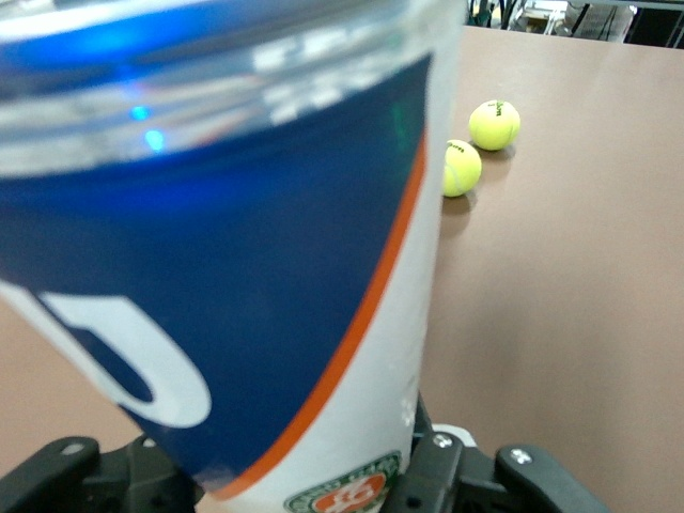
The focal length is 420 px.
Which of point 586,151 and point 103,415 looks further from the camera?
point 586,151

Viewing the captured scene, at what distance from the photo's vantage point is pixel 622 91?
2.364 feet

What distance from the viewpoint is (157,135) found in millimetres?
47

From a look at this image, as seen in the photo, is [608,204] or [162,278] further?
[608,204]

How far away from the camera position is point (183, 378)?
69mm

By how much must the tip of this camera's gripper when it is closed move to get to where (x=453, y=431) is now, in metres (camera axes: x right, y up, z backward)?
(0.091, -0.064, -0.142)

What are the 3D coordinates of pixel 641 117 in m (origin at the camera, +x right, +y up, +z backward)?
(0.473, 0.230, -0.655)

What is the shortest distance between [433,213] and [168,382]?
0.055 m

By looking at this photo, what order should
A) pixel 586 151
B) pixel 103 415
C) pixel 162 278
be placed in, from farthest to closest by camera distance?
pixel 586 151 > pixel 103 415 > pixel 162 278

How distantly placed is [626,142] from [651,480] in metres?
0.496

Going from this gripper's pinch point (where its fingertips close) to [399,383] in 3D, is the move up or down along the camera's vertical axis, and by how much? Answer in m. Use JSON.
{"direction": "up", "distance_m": 0.035}

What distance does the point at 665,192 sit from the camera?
511 millimetres

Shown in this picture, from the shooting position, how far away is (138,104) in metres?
0.047

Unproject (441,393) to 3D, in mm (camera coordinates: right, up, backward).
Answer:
(77, -106, -331)

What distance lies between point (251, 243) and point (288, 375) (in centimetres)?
3.2

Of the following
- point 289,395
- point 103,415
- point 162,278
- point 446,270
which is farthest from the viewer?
point 446,270

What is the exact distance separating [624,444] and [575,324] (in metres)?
0.107

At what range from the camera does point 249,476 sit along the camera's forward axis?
85 millimetres

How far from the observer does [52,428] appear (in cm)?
31.5

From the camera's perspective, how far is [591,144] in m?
0.597

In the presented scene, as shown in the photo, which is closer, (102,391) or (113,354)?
(113,354)

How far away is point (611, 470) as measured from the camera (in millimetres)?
287

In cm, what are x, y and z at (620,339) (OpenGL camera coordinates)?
(24.3, -6.9, -36.2)

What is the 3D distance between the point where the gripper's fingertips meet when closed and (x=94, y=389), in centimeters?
26.5

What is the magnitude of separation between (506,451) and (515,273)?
342 mm

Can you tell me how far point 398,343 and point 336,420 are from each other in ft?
0.061

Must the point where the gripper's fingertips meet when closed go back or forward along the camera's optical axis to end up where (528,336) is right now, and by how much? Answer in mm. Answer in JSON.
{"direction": "forward", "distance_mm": 203}
